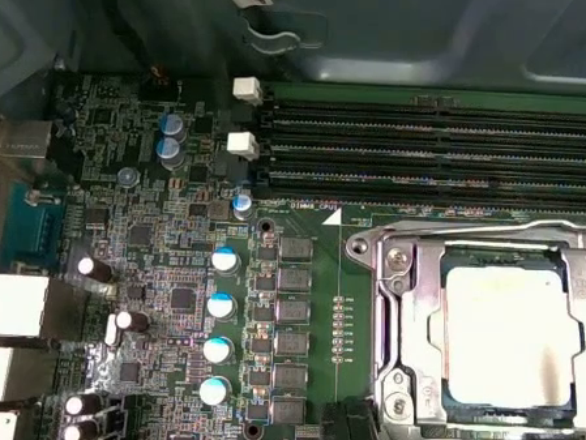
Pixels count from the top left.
The 3D distance between the surface at (400, 105) and the surface at (377, 29) comes to 30 mm.
The 3D distance between the surface at (345, 80) and the surface at (252, 102) comes to 40 mm.
The 3D distance between the surface at (95, 5) and the surface at (415, 46) comes to 103 mm.
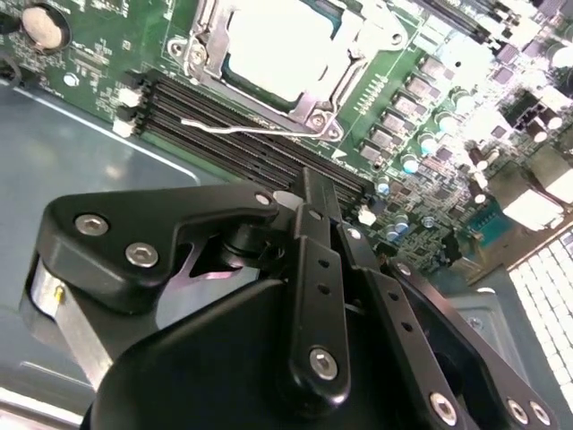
The 3D distance between the surface at (44, 245) and the surface at (212, 313) comes to 35 mm.
The 3D distance between the surface at (347, 319) and the surface at (263, 16) comes to 138 mm.
The 3D distance between the surface at (211, 150) and the surface at (470, 80) comes to 144 mm.
